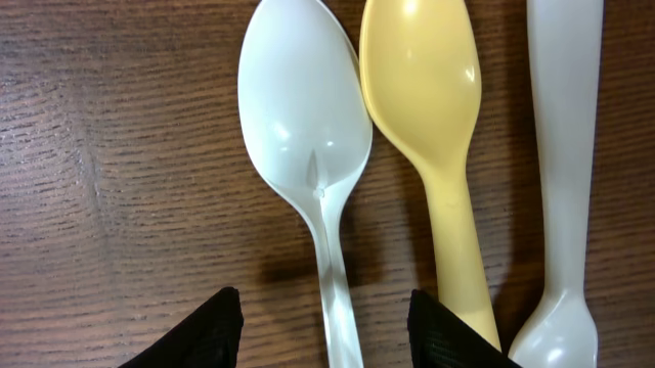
**Given the gripper's current pointing direction, how far ahead of the fingertips is the spoon seen at (420,66) (centimetres)?**
2.1 cm.

**In which lateral direction, left or right, does the spoon seen at (420,66) sit relative to the gripper?**
Right.

**I'm the arm. In my wrist camera, how far is the spoon seen at (420,66) above or below where I'm pointing (centimetres)?**
6.3 cm up.

